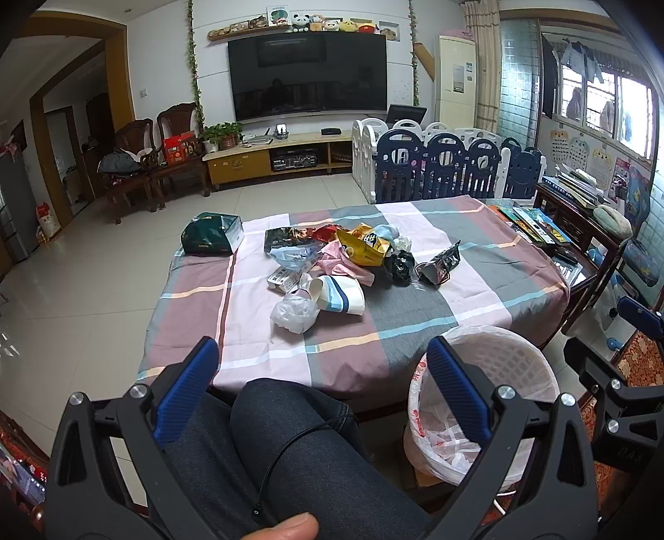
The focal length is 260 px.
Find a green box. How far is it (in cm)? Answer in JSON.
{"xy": [210, 239], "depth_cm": 61.0}
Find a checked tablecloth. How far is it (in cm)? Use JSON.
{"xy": [340, 353], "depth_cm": 38.7}
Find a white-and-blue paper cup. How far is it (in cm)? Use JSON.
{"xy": [338, 294], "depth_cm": 43.9}
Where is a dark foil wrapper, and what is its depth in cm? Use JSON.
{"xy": [442, 264], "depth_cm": 50.7}
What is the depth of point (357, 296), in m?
0.443
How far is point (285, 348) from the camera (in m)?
0.398
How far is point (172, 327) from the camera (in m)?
0.439
